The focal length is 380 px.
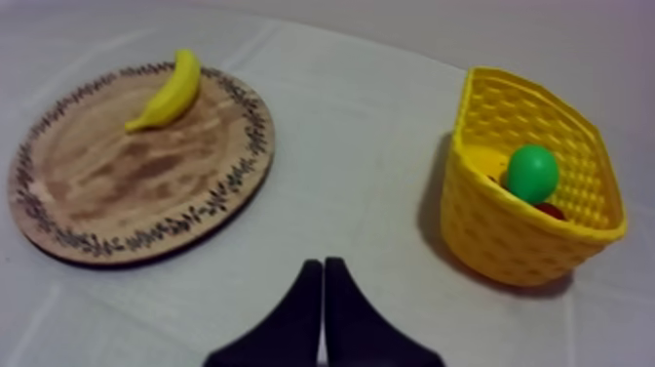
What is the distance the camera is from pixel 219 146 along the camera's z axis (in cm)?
37.1

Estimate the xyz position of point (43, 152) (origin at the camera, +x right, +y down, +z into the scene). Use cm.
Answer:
(-32.6, -3.6, 32.5)

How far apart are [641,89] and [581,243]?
528 millimetres

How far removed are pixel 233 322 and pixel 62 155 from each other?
267mm

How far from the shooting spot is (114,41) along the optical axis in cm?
50.5

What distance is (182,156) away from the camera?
0.357m

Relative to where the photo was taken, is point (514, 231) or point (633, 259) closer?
point (514, 231)

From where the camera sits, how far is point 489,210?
0.251 metres

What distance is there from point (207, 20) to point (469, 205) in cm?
54.0

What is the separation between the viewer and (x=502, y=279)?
0.992 feet

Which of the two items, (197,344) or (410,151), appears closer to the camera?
(197,344)

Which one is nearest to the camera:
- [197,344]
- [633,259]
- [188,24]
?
[197,344]

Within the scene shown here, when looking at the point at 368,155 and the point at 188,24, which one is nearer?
the point at 368,155

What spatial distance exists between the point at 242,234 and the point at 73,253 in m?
0.150

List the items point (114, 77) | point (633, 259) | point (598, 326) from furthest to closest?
point (114, 77) > point (633, 259) > point (598, 326)

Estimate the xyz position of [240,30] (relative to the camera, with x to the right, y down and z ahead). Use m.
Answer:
(-0.160, -0.252, 0.568)

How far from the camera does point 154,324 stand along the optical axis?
243mm

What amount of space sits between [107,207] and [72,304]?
98 millimetres

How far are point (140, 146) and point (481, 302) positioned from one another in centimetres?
36.5

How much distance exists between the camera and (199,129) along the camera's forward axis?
1.272 feet

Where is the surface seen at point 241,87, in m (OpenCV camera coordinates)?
(-0.117, -0.118, 0.437)

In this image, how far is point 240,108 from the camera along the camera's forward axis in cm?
41.2

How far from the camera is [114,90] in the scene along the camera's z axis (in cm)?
41.1
